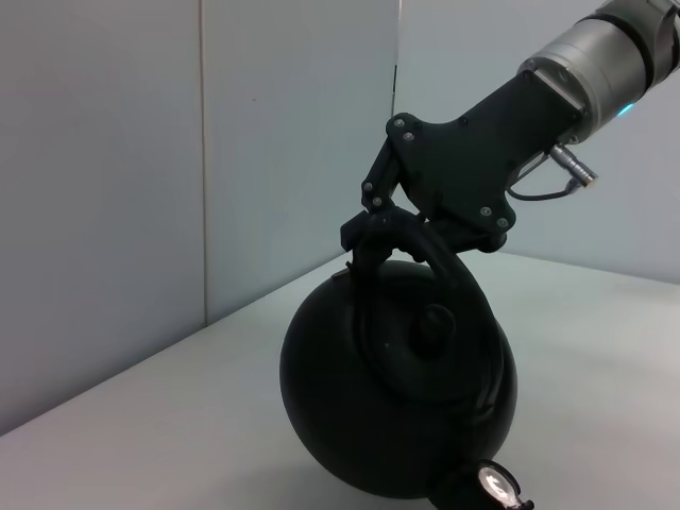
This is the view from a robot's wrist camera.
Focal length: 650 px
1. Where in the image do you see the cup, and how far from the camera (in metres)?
I'd need a view that shows the cup, and this one doesn't.
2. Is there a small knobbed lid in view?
Yes
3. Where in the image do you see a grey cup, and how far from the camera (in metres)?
I don't see a grey cup.
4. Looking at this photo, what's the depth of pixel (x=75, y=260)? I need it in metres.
0.479 meters
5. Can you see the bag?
No
